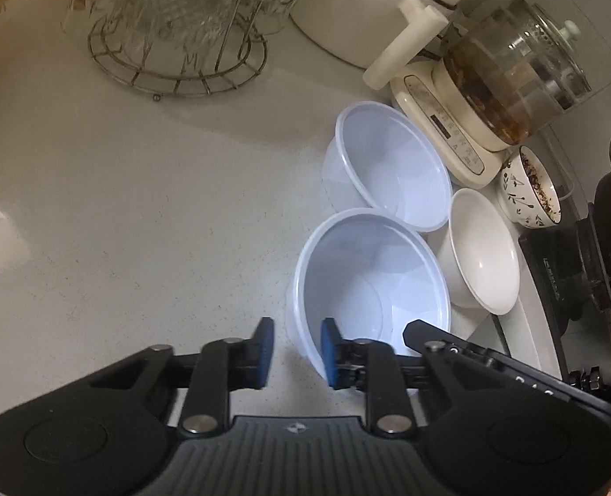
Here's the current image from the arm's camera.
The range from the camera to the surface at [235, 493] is 4 cm.
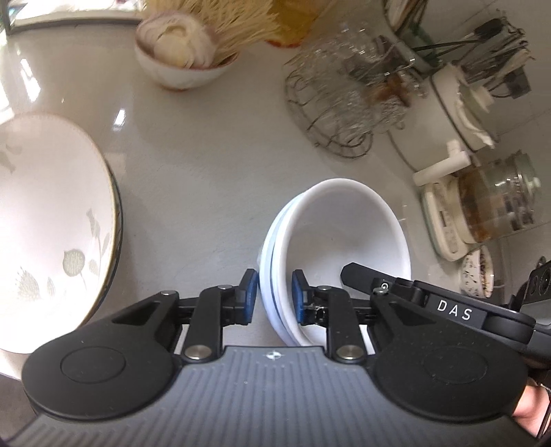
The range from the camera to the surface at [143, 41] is 18 cm.
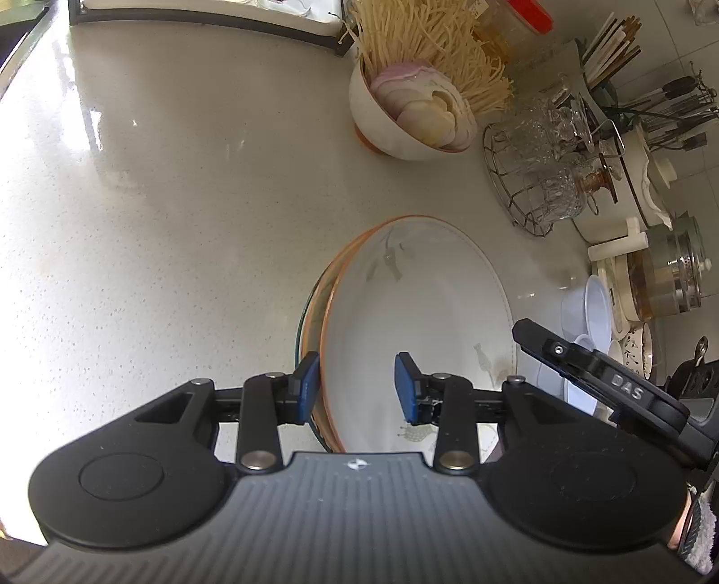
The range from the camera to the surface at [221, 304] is 20 cm.
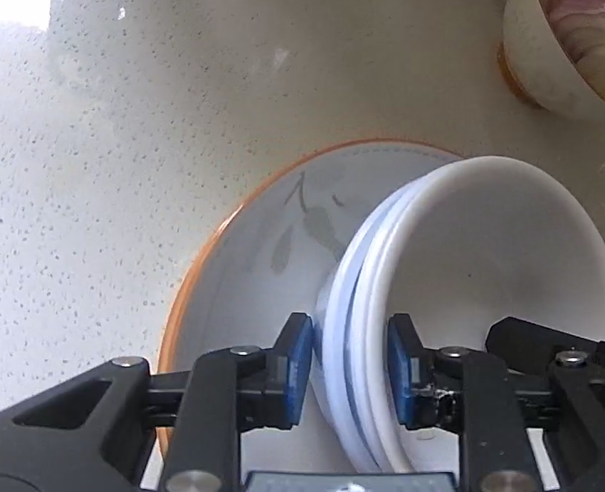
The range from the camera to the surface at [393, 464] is 12 cm.
